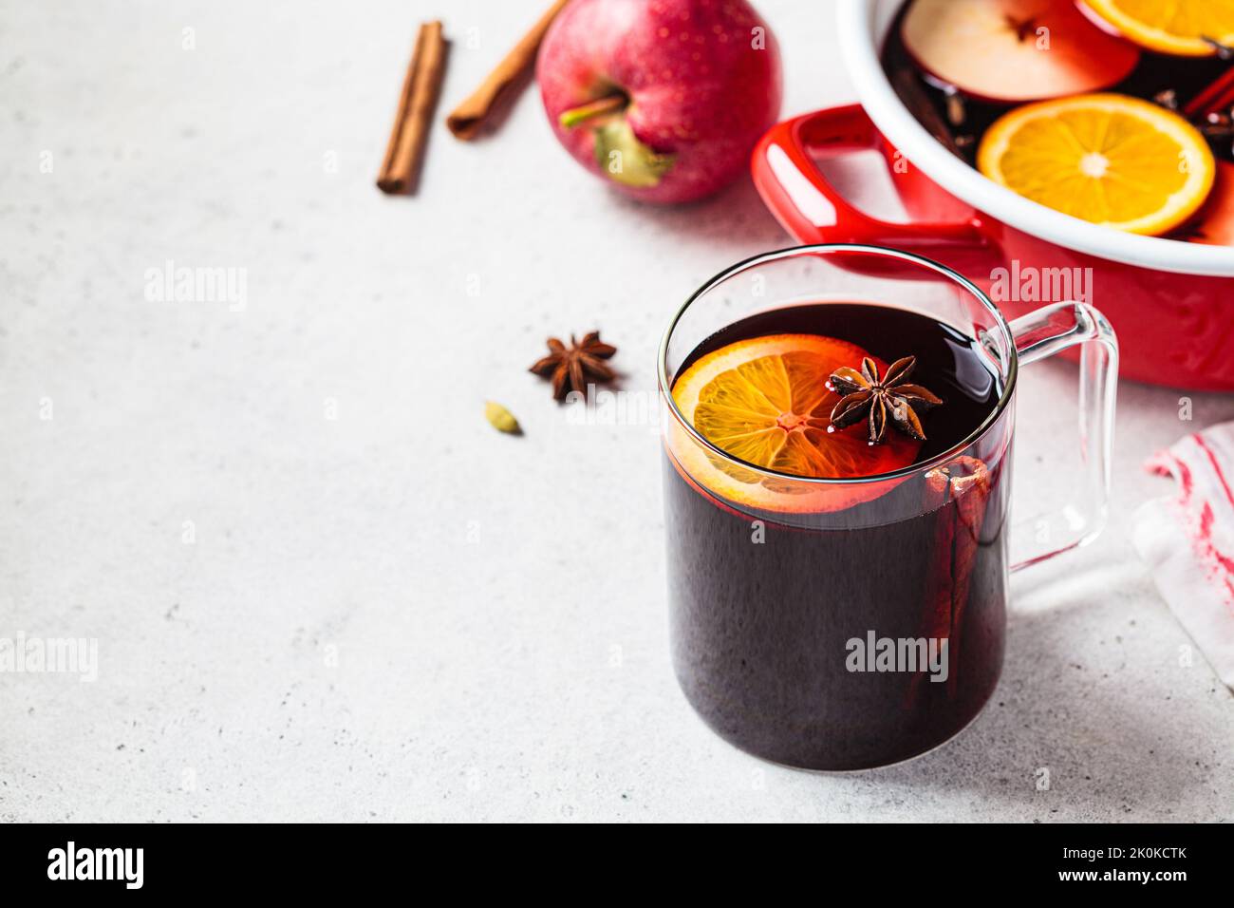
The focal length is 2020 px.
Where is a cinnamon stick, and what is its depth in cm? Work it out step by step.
Position in the image: (414, 113)
Opposite edges: (394, 193), (437, 21)
Size in pixels = sqrt((437 - 394)^2 + (193 - 21)^2) = 177 px
Physical size: about 6.0 cm
Depth = focal length * physical size / size in pixels = 2020 * 6.0 / 177 = 68.5 cm
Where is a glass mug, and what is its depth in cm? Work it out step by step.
Position in the image: (863, 553)
Opposite edges: (770, 760), (962, 278)
Size in pixels = sqrt((962 - 770)^2 + (760 - 278)^2) = 519 px
Physical size: about 11.8 cm
Depth = focal length * physical size / size in pixels = 2020 * 11.8 / 519 = 45.9 cm
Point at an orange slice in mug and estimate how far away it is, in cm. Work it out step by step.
Position in the image: (781, 424)
Opposite edges: (675, 385), (900, 468)
Size in pixels = sqrt((900 - 675)^2 + (468 - 385)^2) = 240 px
Physical size: about 5.2 cm
Depth = focal length * physical size / size in pixels = 2020 * 5.2 / 240 = 43.8 cm
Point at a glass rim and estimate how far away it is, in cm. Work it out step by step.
Position in the image: (842, 249)
Opposite edges: (657, 354), (1017, 365)
Size in pixels = sqrt((1017 - 657)^2 + (365 - 354)^2) = 360 px
Physical size: about 7.8 cm
Depth = focal length * physical size / size in pixels = 2020 * 7.8 / 360 = 43.8 cm
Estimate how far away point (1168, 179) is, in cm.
53.9
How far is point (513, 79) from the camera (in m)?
0.697
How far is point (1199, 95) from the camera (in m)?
0.571
